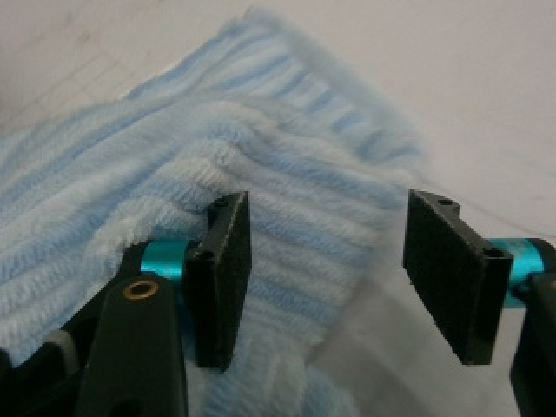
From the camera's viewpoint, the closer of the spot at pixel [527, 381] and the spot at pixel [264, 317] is the spot at pixel [527, 381].
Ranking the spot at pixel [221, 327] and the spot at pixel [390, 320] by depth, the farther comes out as the spot at pixel [390, 320].
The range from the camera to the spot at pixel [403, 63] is 16.0 cm.
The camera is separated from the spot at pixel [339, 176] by 11.4 cm.
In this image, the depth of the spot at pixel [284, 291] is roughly 10.2 cm.
